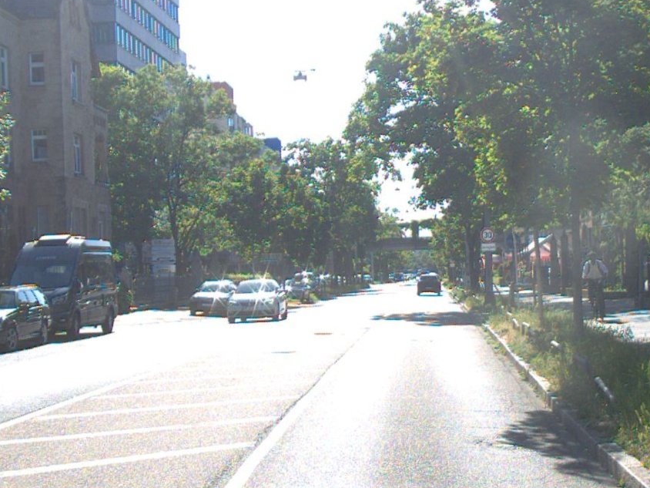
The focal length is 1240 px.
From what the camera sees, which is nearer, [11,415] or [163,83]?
[11,415]

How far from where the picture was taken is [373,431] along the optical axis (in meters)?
12.4

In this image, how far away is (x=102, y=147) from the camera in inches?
2707

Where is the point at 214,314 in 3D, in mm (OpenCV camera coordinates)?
(-4964, 3010, 56321)

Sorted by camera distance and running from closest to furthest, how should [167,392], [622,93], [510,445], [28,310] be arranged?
1. [510,445]
2. [167,392]
3. [622,93]
4. [28,310]

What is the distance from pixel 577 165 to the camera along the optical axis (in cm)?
1933

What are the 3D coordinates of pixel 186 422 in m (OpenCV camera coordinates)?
(-1.46, 1.80, 13.23)

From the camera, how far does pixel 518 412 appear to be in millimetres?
14165

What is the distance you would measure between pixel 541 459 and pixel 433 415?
10.8ft

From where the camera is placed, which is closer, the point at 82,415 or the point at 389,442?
the point at 389,442

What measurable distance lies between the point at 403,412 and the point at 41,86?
50.4 meters

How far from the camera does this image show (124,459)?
10649 mm

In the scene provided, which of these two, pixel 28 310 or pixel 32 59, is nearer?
pixel 28 310

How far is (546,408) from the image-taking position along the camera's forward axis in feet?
48.0

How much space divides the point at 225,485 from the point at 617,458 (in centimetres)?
336

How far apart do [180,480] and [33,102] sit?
53907mm

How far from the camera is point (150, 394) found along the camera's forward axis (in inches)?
653

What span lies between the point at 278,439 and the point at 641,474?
3.74 metres

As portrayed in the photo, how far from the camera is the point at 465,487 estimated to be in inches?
369

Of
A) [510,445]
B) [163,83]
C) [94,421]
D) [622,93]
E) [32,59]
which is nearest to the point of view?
[510,445]

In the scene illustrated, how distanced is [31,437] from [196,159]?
6671 centimetres

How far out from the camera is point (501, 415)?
1386 cm

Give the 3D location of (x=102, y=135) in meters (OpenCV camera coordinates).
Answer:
(-11.98, -5.60, 68.25)
